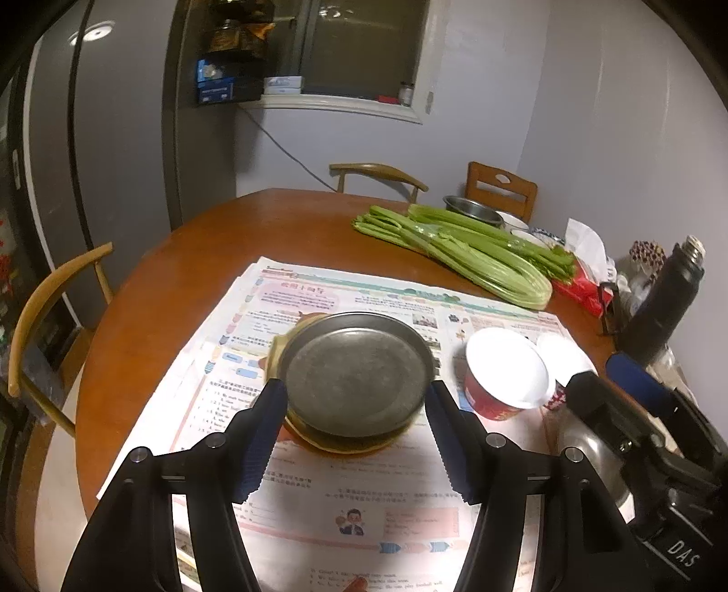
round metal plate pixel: (355,371)
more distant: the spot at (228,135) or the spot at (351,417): The spot at (228,135)
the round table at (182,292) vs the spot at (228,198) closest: The round table at (182,292)
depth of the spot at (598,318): 0.474m
